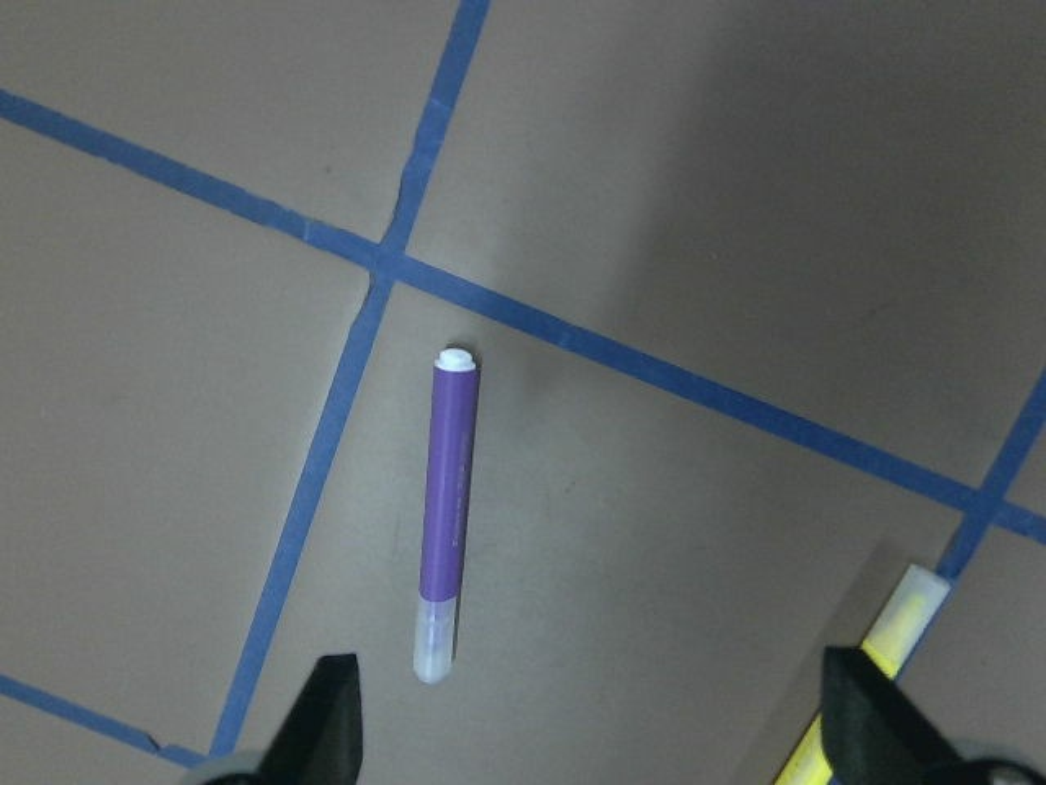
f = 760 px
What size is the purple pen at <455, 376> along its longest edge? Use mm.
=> Roughly 136 mm at its longest.
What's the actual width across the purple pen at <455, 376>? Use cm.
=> Around 1.6 cm across.
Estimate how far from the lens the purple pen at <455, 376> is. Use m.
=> I'd say 0.275 m.
